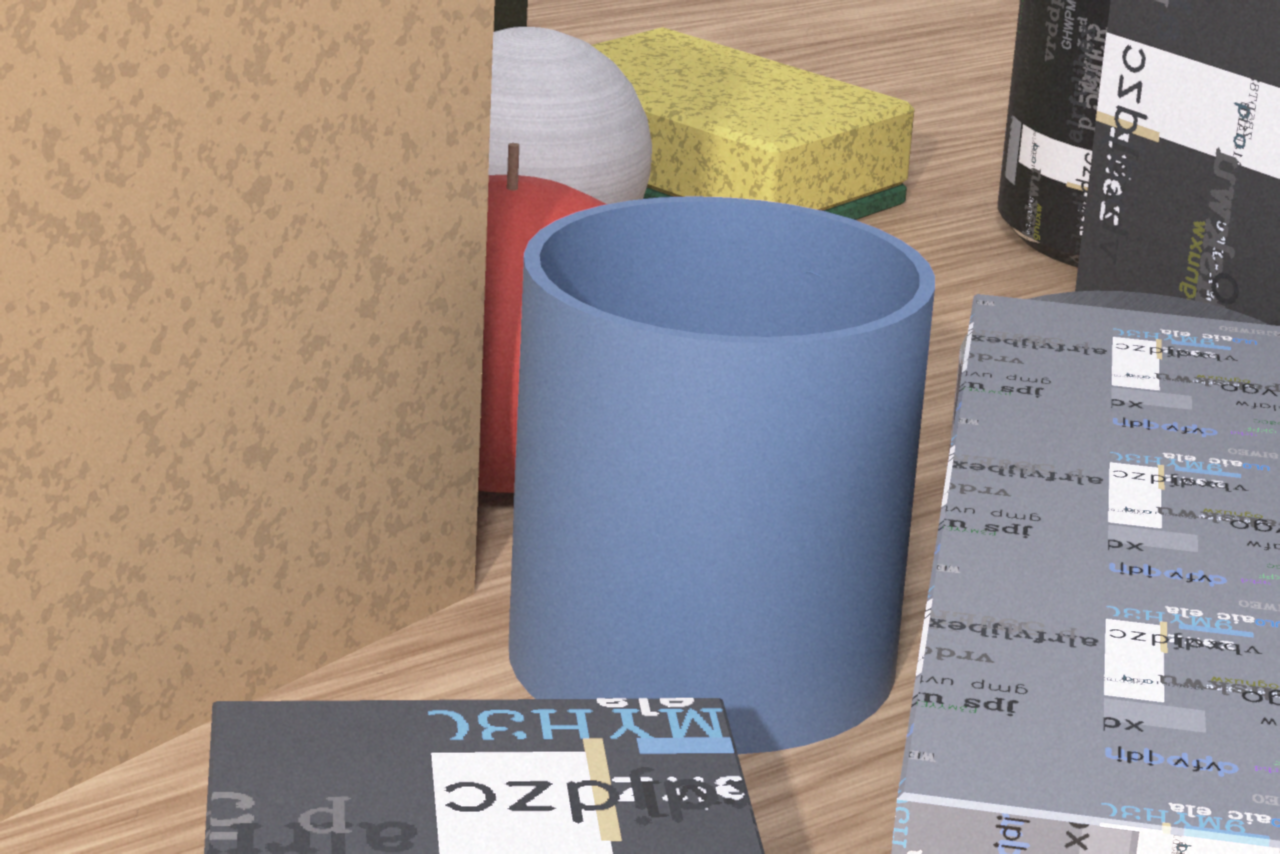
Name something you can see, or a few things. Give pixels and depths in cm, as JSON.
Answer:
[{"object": "mug", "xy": [717, 460], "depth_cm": 52.1}]

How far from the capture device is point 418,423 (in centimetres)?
57.0

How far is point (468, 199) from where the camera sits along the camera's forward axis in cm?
56.2

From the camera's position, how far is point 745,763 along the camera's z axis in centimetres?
54.3

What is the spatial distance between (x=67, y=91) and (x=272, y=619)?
12.5 centimetres

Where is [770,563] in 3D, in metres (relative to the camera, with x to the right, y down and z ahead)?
(0.024, 0.025, 0.531)

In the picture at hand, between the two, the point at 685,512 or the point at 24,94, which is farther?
the point at 685,512

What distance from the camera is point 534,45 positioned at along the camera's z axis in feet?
2.44

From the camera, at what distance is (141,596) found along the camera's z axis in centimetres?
52.2

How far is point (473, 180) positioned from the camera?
1.841 feet

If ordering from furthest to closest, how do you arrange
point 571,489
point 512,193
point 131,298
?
point 512,193 → point 571,489 → point 131,298

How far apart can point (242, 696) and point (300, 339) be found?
0.07m

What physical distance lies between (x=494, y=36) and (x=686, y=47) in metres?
0.13

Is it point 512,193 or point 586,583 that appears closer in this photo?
point 586,583

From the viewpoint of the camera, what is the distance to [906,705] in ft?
1.86

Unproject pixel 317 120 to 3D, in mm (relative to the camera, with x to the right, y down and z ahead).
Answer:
(-59, -56, 521)

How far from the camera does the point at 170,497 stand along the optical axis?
52.0 cm

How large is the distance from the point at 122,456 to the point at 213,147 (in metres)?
0.06
